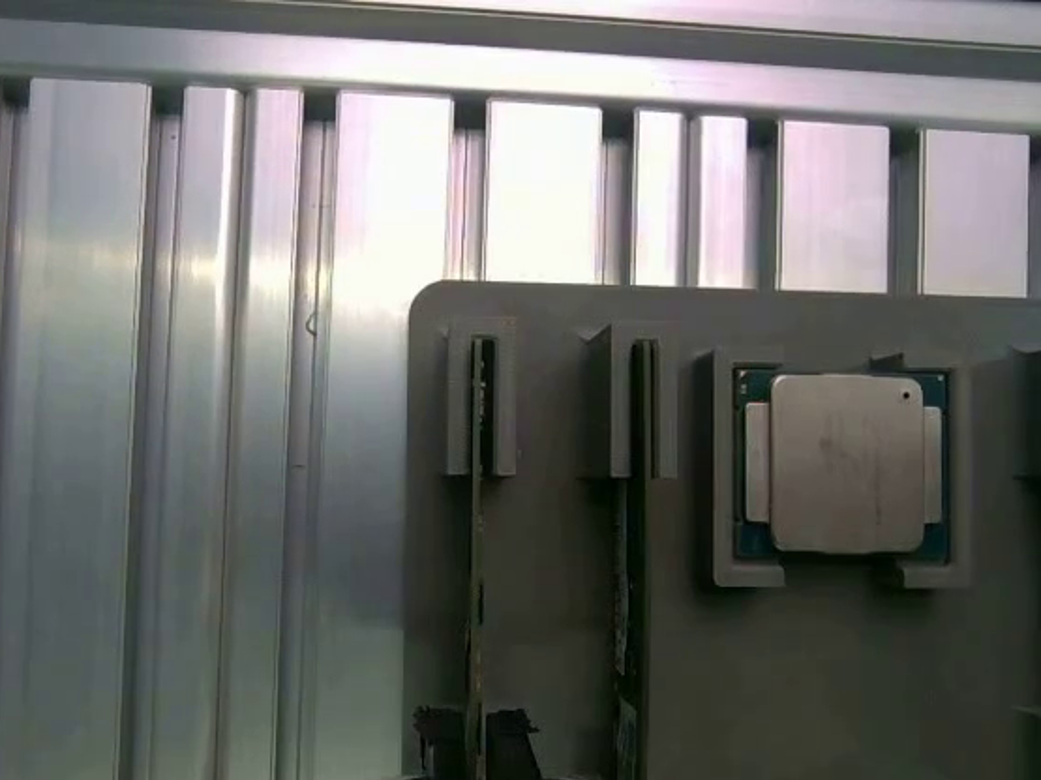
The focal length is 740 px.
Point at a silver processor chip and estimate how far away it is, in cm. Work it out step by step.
Location: (844, 464)
Endpoints: (846, 375), (846, 554)
Size in pixels = 554 - 375 = 179 px
Physical size ~ 4.3 cm
Depth = focal length * physical size / size in pixels = 740 * 4.3 / 179 = 17.8 cm
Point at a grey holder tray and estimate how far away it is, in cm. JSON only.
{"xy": [563, 619], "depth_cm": 18.3}
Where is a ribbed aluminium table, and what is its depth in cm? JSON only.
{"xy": [85, 469], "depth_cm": 18.8}
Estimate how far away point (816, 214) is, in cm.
19.8
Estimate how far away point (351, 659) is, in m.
0.187
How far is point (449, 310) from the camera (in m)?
0.187
